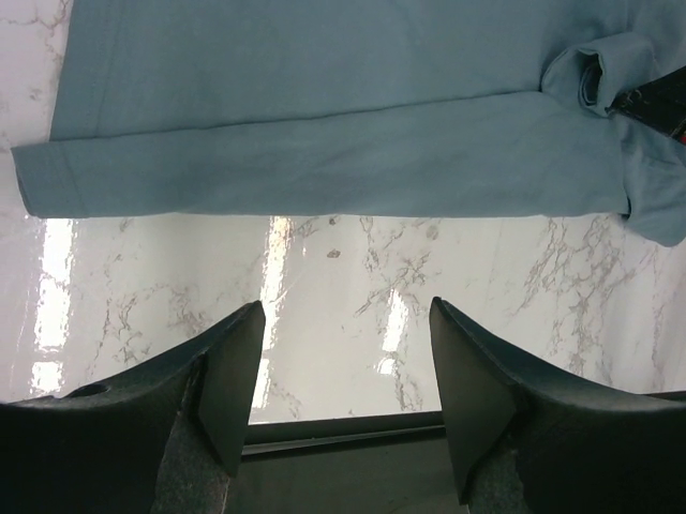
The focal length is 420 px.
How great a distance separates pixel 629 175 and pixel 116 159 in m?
0.470

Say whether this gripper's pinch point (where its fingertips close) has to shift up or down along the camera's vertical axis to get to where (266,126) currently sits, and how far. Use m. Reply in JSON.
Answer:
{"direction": "up", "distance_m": 0.108}

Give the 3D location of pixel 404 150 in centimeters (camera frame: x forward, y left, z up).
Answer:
(33.4, -4.4, 8.6)

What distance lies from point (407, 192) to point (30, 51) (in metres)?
0.255

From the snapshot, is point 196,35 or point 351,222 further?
point 351,222

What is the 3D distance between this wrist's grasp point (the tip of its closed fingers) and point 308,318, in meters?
0.180

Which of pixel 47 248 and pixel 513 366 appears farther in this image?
pixel 47 248

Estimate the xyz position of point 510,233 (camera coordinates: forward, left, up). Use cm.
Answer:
(40.2, -15.5, 2.4)

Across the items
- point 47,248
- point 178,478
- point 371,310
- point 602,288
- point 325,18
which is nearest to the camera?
point 178,478

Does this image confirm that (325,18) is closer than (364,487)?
Yes

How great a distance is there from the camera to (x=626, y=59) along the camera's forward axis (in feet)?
1.195

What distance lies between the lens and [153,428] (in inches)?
2.64

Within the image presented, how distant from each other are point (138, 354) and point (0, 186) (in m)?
0.125

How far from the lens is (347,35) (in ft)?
0.976

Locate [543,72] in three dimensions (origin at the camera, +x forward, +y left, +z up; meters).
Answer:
(0.383, -0.179, 0.172)

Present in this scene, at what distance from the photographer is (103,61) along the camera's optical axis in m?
0.238

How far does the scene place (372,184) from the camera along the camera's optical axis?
327 mm

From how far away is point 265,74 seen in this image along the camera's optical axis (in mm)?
278

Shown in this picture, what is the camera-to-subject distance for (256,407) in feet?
1.048

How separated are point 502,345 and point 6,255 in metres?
0.267

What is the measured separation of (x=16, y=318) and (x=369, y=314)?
0.775ft

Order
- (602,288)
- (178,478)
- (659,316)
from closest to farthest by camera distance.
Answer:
(178,478) < (602,288) < (659,316)

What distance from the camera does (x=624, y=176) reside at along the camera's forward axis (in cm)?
43.3

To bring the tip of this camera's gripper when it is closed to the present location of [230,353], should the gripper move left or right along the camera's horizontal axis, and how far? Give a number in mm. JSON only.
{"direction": "left", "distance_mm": 29}

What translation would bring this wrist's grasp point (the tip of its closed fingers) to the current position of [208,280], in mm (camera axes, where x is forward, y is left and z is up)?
(137, 94, 4)

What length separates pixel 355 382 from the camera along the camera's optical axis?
14.00 inches

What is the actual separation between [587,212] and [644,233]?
88 mm
